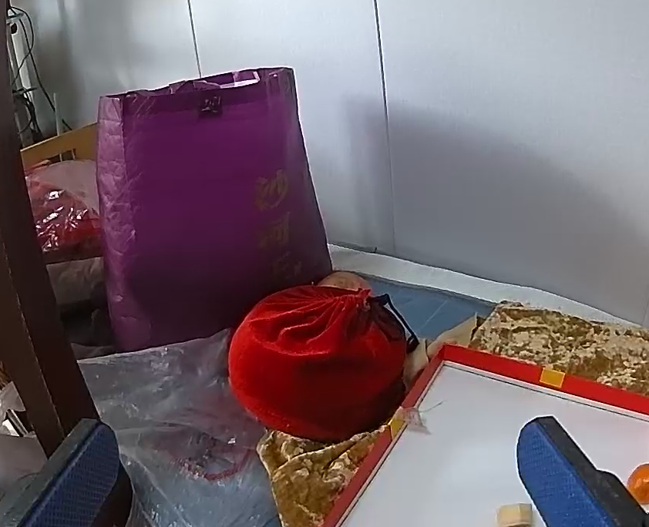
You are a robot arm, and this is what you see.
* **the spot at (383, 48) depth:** 594 millimetres
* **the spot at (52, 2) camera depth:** 1043 millimetres
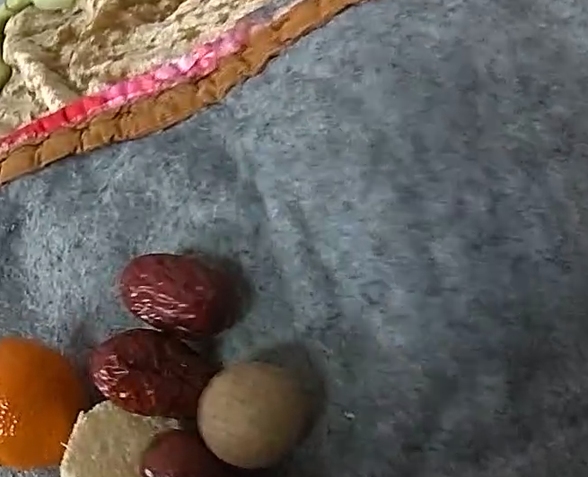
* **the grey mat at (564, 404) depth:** 98 millimetres
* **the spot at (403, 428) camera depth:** 107 millimetres
